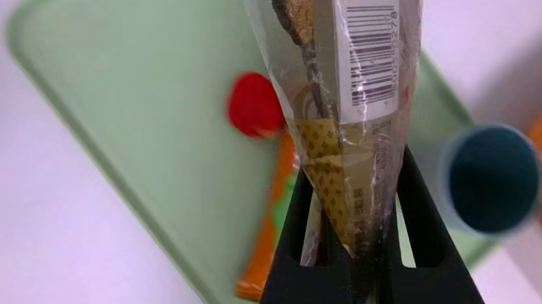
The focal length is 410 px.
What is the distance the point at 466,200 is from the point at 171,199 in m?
0.23

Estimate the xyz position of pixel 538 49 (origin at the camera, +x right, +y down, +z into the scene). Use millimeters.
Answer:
(260, -100, 374)

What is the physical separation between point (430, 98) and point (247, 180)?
177mm

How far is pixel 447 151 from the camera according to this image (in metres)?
0.24

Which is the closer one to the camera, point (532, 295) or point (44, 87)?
point (44, 87)

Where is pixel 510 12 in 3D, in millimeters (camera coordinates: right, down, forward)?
(232, -136, 376)

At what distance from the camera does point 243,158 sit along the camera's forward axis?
335 millimetres

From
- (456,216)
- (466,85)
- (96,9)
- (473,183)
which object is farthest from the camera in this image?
(466,85)

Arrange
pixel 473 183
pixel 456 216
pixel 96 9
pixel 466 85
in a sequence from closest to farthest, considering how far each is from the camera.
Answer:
pixel 456 216 < pixel 473 183 < pixel 96 9 < pixel 466 85

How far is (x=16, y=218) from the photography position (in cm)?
31.8

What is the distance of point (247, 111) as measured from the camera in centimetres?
31.0

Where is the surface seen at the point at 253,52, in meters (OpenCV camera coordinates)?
(-0.013, -0.083, 0.345)

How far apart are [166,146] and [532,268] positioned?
33.9 centimetres

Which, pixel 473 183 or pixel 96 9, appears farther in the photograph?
pixel 96 9

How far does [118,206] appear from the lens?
1.065 feet

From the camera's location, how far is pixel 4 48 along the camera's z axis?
0.33 m

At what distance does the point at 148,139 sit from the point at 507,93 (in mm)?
321

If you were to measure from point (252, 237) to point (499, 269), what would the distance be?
0.733 feet

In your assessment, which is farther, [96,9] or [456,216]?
[96,9]

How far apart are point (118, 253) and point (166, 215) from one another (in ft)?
0.14

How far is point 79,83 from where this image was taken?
32.9 centimetres

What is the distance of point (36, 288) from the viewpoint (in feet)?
1.03

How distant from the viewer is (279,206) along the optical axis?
0.29 m
